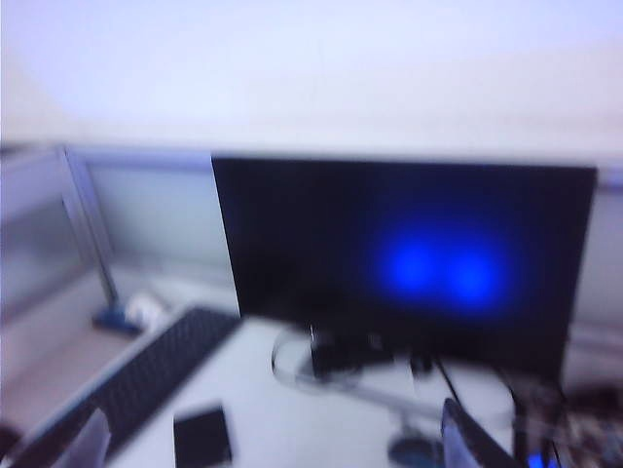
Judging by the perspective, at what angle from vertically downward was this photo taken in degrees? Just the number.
63
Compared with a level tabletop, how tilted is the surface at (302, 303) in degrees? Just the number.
90
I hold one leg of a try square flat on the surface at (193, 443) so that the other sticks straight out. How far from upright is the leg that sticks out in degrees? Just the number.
1
